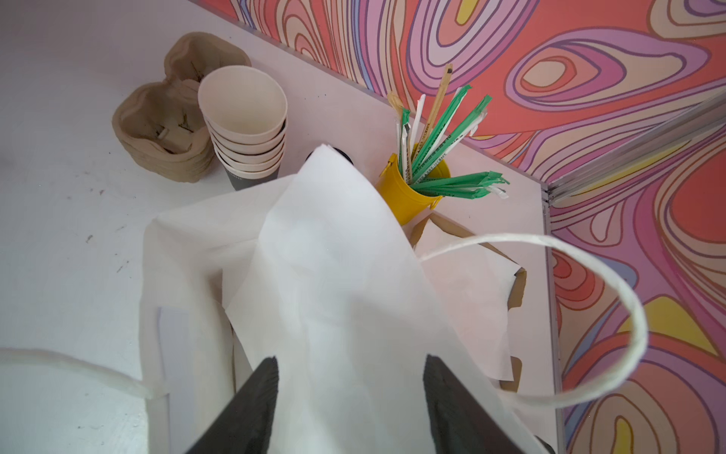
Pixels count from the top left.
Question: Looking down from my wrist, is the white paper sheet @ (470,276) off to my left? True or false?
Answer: false

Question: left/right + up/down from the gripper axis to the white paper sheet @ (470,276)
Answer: Move 20.6 centimeters right and 18.4 centimeters down.

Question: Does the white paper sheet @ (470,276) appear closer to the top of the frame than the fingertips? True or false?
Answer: True.

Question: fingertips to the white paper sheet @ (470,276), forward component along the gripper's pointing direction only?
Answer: Looks like 30.0 centimeters.

